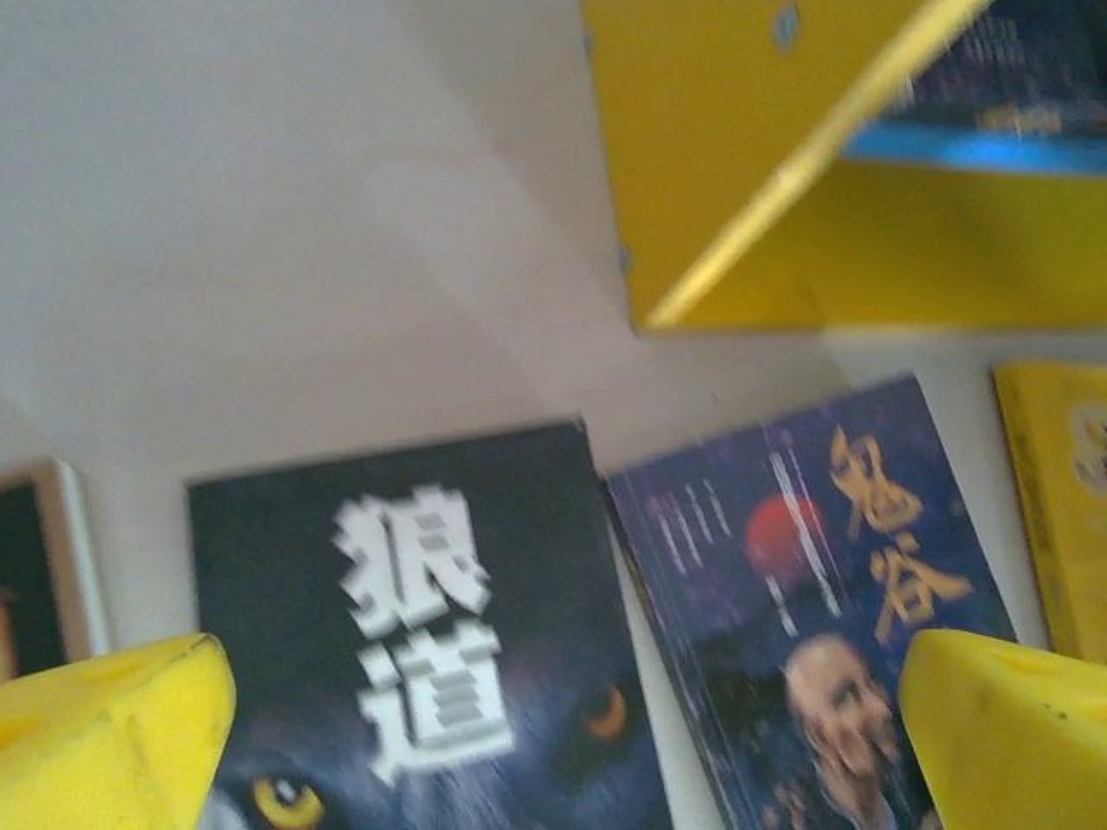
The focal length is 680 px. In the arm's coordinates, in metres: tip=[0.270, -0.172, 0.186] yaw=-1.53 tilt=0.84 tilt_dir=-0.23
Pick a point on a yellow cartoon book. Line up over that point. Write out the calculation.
Yellow cartoon book: at (1050, 402)
Spot straight below the gripper: (439, 664)
Offset right in the picture: about 0.304 m
Offset up in the picture: about 0.122 m
Picture right, in the arm's axes = (cos(yaw), sin(yaw)) = (cos(-1.53), sin(-1.53)) = (0.041, -0.999)
Picture up, in the arm's axes = (-sin(yaw), cos(yaw)) = (0.999, 0.041)
Move = offset right * picture right + offset up * picture up = 0.304 * (0.041, -0.999) + 0.122 * (0.999, 0.041) = (0.134, -0.299) m
Target = tip + move = (0.270, -0.172) + (0.134, -0.299) = (0.404, -0.471) m
Length of the move = sqrt(0.134^2 + (-0.299)^2) = 0.328 m
Lined up already (within 0.02 m)? 0.328 >= 0.02, so no
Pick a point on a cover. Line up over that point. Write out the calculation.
Cover: at (412, 606)
Spot straight below the gripper: (439, 664)
Offset right in the picture: about -0.010 m
Offset up in the picture: about 0.020 m
Picture right, in the arm's axes = (cos(yaw), sin(yaw)) = (cos(-1.53), sin(-1.53)) = (0.041, -0.999)
Picture up, in the arm's axes = (-sin(yaw), cos(yaw)) = (0.999, 0.041)
Move = offset right * picture right + offset up * picture up = -0.010 * (0.041, -0.999) + 0.020 * (0.999, 0.041) = (0.020, 0.011) m
Target = tip + move = (0.270, -0.172) + (0.020, 0.011) = (0.290, -0.161) m
Length of the move = sqrt(0.020^2 + 0.011^2) = 0.023 m
Lined up already (within 0.02 m)? 0.023 >= 0.02, so no
